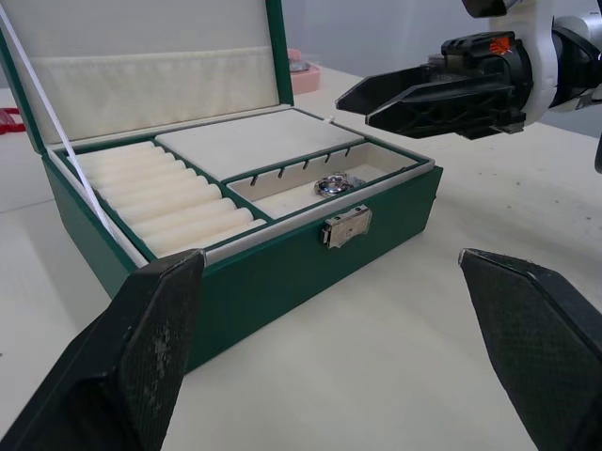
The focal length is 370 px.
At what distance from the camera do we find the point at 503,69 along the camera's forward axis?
21.3 cm

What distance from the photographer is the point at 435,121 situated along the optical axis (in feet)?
0.717

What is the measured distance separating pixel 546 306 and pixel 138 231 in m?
0.178

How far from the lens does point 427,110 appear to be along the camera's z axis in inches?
8.35

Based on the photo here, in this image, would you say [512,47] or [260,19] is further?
[260,19]

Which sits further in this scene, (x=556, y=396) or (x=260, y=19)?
(x=260, y=19)

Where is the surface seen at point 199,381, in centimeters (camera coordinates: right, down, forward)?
(-5.0, 7.7, 18.2)

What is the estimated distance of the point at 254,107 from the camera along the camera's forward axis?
37.2 cm

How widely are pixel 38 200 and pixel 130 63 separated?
0.140 meters

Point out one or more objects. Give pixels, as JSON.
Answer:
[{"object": "chain", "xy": [331, 184]}]

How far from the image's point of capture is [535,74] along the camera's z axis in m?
0.215

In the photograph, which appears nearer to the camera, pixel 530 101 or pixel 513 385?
pixel 513 385

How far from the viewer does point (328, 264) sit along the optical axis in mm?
225

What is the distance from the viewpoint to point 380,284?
0.252m

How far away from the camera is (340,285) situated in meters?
0.249

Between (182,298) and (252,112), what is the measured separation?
0.299 metres

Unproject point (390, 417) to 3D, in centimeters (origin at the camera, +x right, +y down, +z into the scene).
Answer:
(4.2, 9.0, 17.1)

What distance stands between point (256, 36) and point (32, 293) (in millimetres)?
289
